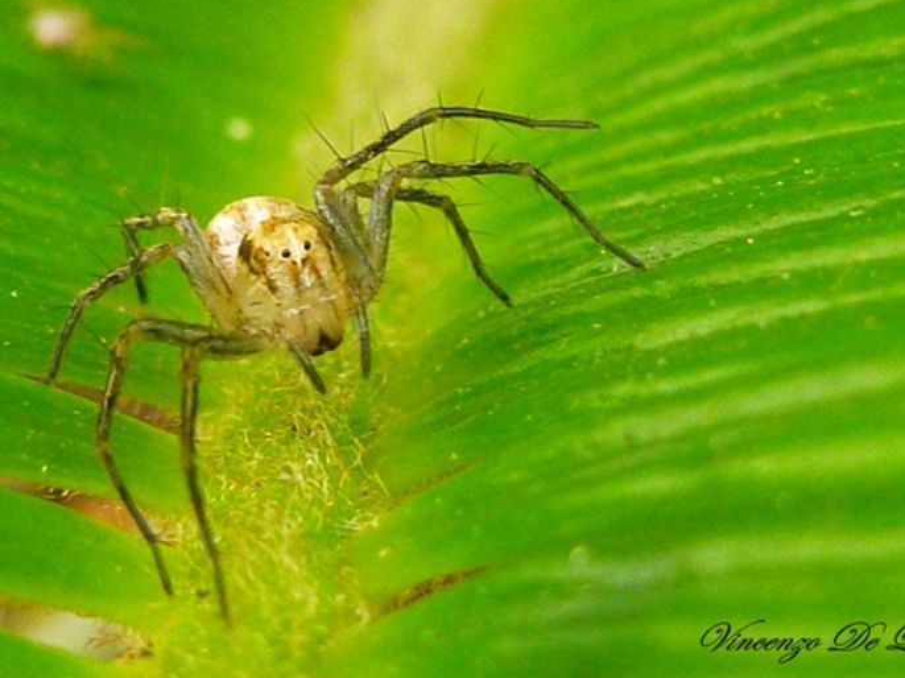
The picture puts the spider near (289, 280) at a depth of 5.6 cm.
